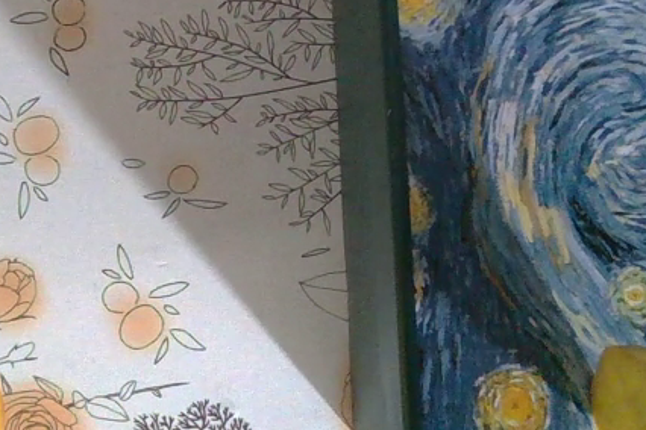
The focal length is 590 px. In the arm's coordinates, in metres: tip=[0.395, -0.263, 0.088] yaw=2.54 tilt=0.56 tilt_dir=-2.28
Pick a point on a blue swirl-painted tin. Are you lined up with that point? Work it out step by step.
Blue swirl-painted tin: pixel (551, 109)
Going straight down, the gripper lands at: (275, 320)
Gap right in the image ≈ 0.043 m
Gap up in the image ≈ 0.044 m
Image right, in the arm's axes = (cos(yaw), sin(yaw)) = (cos(2.54), sin(2.54)) = (-0.824, 0.566)
Image up, in the arm's axes = (-sin(yaw), cos(yaw)) = (-0.566, -0.824)
Move = gap right × image right + gap up × image up = 0.043 × (-0.824, 0.566) + 0.044 × (-0.566, -0.824) = (-0.060, -0.012) m
Goal = tip + move = (0.395, -0.263) + (-0.060, -0.012) = (0.335, -0.275) m
Length of the move = √((-0.060)² + (-0.012)²) = 0.061 m
Lined up (within 0.02 m)? 0.061 ≥ 0.02, so no
